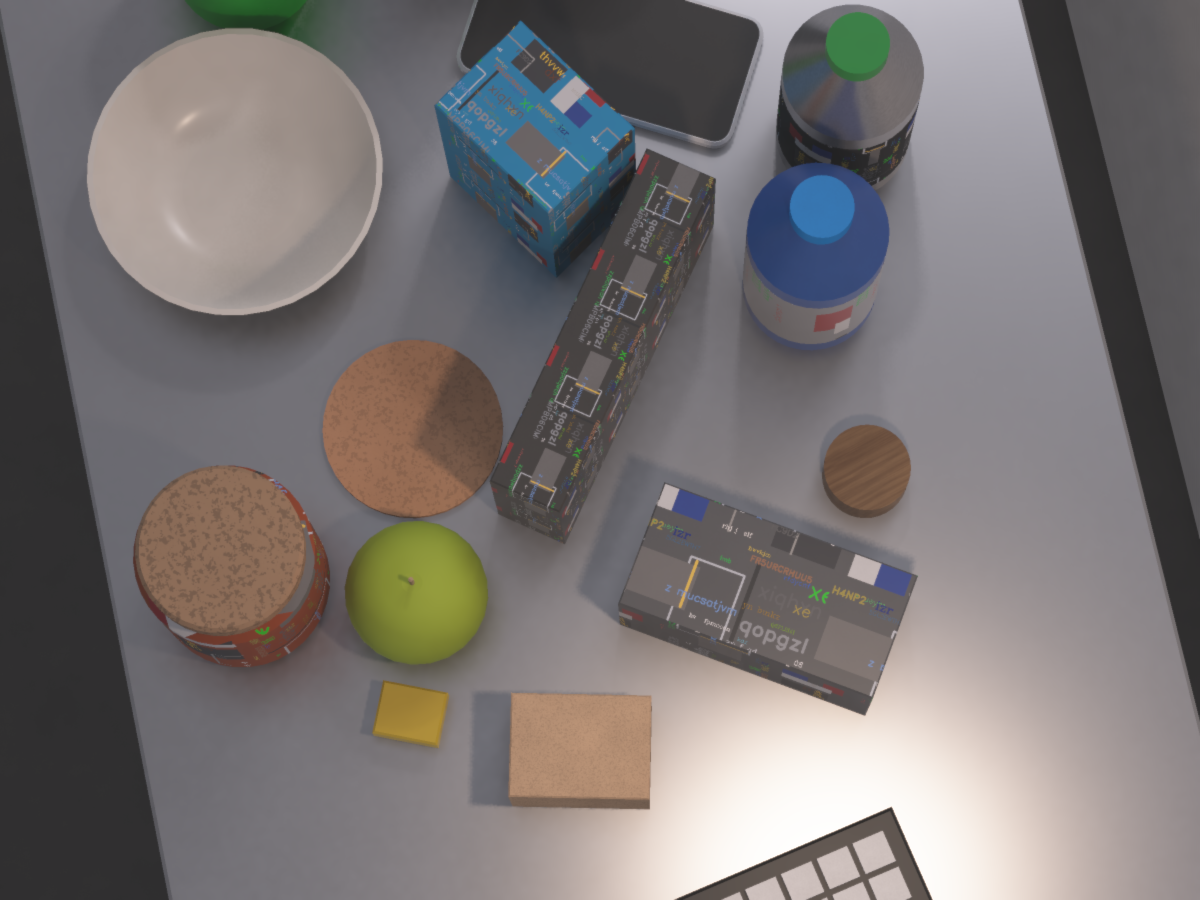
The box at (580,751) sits 180 centimeters from the camera.
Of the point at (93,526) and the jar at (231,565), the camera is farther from the point at (93,526).
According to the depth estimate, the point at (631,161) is 183 centimeters from the camera.
